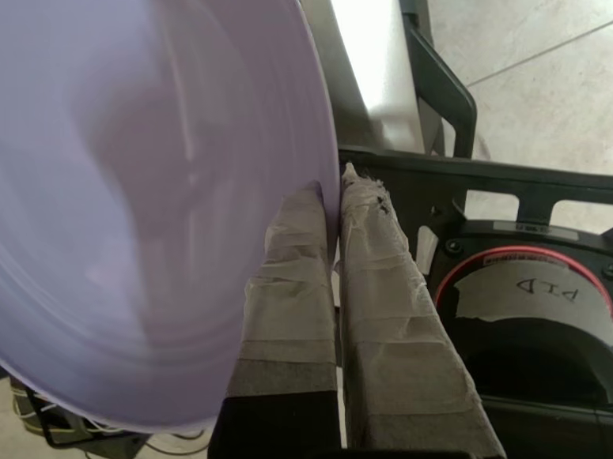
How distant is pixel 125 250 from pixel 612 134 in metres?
0.647

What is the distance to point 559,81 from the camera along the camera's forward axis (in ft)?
2.091

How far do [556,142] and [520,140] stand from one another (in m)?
0.044

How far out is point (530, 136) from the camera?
2.233ft

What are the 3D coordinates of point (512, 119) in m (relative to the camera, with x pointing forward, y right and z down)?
(0.678, 0.273, -0.146)

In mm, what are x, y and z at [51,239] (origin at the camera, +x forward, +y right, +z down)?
(212, -108, 4)

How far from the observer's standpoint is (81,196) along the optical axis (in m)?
0.209

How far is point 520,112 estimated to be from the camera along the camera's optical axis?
671 millimetres

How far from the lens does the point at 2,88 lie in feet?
0.631

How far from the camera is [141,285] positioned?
211 millimetres

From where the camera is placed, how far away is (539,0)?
603 millimetres

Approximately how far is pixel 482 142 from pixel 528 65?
11.5cm

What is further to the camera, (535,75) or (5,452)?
(5,452)

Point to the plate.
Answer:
(73,164)

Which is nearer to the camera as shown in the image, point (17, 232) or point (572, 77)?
point (17, 232)

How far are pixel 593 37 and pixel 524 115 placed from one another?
0.383 feet

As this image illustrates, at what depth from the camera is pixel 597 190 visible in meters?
0.265

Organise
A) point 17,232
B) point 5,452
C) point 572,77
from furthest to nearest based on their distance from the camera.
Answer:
point 5,452
point 572,77
point 17,232
